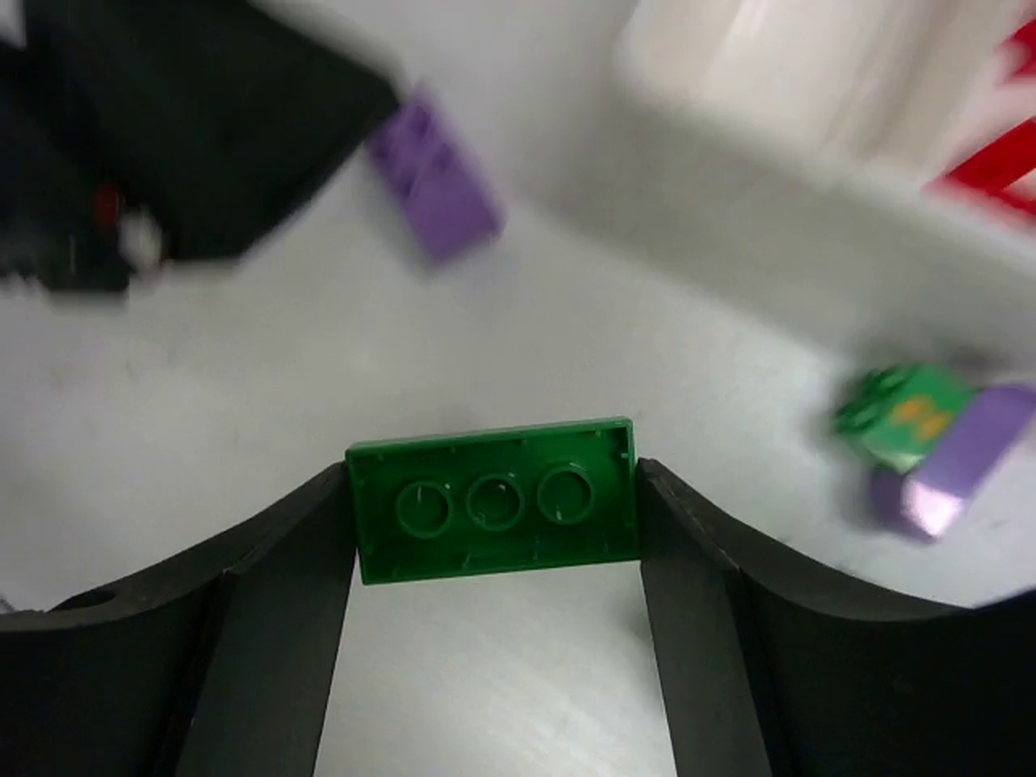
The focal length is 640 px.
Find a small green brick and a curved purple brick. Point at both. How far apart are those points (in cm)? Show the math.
Small green brick: at (897, 416), depth: about 21.8 cm
Curved purple brick: at (933, 494), depth: about 21.7 cm
Offset across the image: about 2.9 cm
Depth offset = 21.8 - 21.7 = 0.1 cm
Straight-line distance = sqrt(offset across the image^2 + depth offset^2) = sqrt(2.9^2 + 0.1^2) = 2.9 cm
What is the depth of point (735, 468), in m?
0.250
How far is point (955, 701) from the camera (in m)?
0.043
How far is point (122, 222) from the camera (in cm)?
13.4
